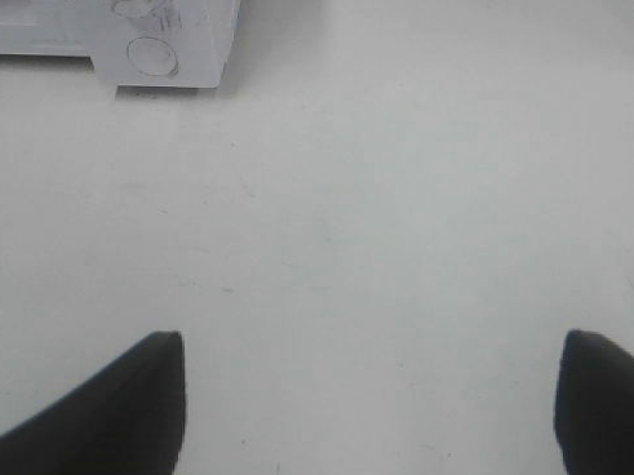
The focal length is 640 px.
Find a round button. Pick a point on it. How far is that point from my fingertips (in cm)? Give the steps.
Where the fingertips would meet: pixel (374, 378), depth ≈ 12.0 cm
Round button: pixel (151, 54), depth ≈ 48.4 cm
Ahead = object depth - fingertip depth = 48.4 - 12.0 = 36.4 cm
Right of the fingertips ≈ -16.6 cm
Down from the fingertips ≈ -14.8 cm
Total distance = √(ahead² + right² + down²) = √(36.4² + (-16.6)² + (-14.8)²) = 42.7 cm
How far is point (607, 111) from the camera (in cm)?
54.2
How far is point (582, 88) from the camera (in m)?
0.560
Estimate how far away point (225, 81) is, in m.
0.543
